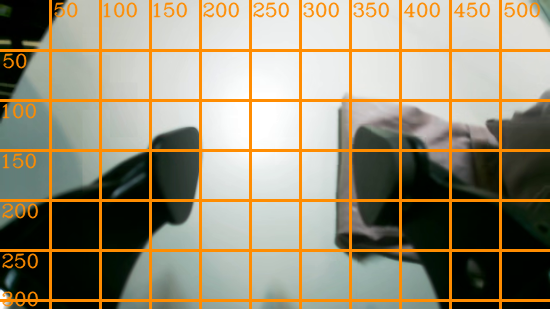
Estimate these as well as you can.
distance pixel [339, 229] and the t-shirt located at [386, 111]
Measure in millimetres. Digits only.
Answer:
153
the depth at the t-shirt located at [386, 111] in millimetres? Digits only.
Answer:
278
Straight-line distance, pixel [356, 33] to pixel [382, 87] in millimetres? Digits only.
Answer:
95
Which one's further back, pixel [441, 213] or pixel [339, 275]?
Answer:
pixel [339, 275]
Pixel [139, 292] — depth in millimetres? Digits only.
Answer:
186
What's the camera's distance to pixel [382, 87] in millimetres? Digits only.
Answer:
305
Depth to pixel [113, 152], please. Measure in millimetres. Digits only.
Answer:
224
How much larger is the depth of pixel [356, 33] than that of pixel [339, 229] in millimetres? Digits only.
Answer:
113
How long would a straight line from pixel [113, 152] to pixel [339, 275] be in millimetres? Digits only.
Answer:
243
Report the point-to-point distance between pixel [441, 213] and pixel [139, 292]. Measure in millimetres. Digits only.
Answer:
219
